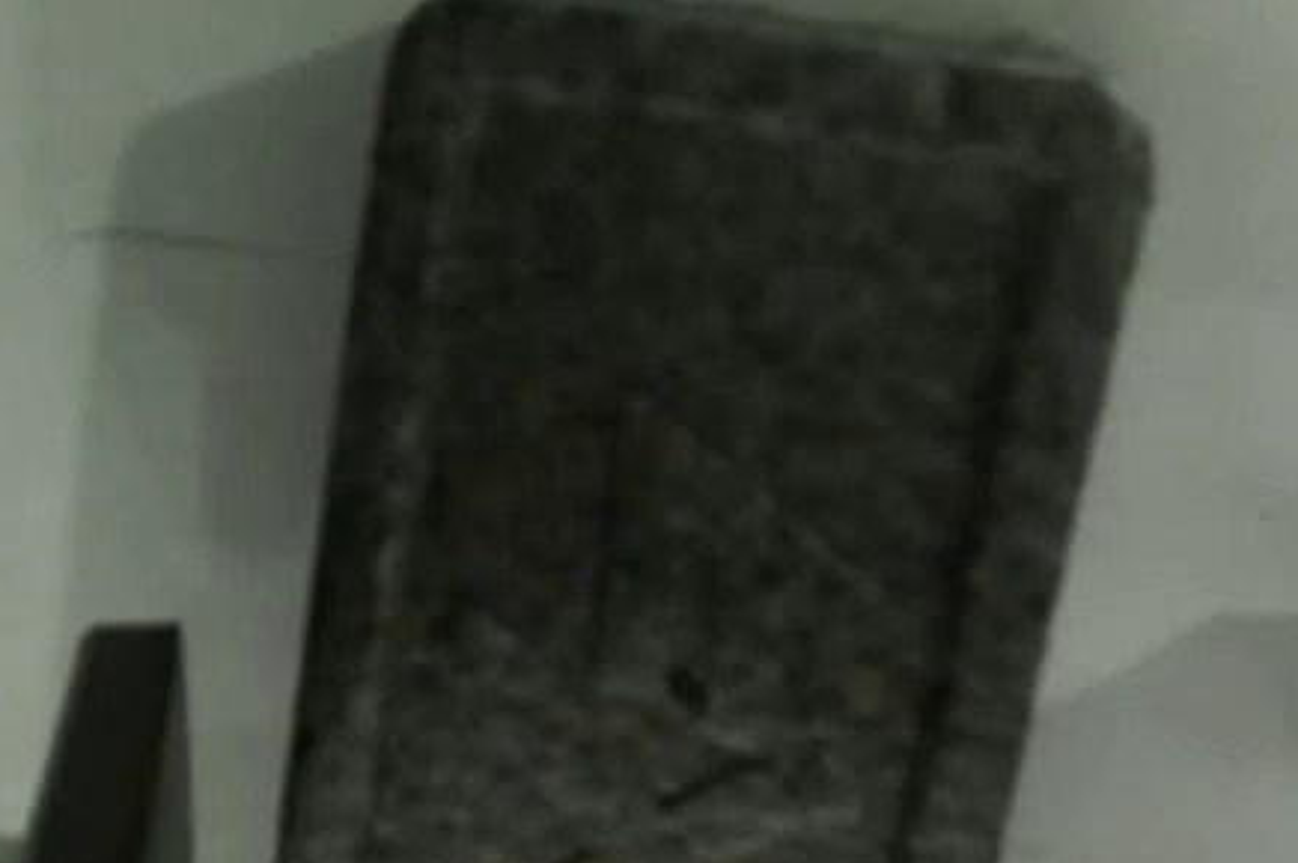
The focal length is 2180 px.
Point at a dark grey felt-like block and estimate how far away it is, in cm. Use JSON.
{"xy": [751, 239], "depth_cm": 13.7}
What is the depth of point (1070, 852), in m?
0.170
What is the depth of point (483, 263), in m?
0.141
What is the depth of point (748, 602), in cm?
14.0
